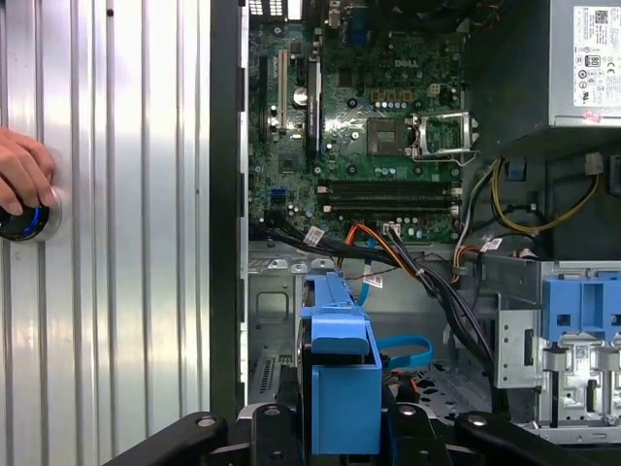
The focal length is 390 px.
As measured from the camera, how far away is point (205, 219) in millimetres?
446

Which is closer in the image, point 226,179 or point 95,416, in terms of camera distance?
point 226,179

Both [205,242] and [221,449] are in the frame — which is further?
[205,242]

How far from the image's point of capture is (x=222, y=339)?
10.77 inches

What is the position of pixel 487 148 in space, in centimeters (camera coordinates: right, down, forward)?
(18.4, -9.2, 39.2)

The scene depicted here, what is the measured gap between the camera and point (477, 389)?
39.2cm

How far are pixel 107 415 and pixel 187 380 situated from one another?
0.102 m

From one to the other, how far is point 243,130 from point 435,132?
250 mm

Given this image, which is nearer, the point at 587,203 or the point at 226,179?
the point at 226,179

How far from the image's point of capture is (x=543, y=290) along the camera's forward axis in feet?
0.964

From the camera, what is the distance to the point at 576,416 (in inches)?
11.79

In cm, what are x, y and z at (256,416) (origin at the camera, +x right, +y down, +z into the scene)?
(-1.5, 5.2, 11.1)

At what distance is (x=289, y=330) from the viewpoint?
447mm

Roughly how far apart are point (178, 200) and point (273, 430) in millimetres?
382

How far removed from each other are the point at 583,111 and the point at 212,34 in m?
0.287

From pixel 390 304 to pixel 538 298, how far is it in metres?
0.179

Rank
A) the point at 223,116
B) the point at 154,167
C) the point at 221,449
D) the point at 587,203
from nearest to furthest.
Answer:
the point at 221,449, the point at 223,116, the point at 587,203, the point at 154,167

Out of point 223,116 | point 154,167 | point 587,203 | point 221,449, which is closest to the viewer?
point 221,449

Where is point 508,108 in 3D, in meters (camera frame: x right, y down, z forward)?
(0.185, -0.119, 0.352)

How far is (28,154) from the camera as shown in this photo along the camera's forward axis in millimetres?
397

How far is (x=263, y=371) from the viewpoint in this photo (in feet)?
1.296

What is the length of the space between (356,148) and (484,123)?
0.442ft

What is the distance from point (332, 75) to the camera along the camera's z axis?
0.431 meters
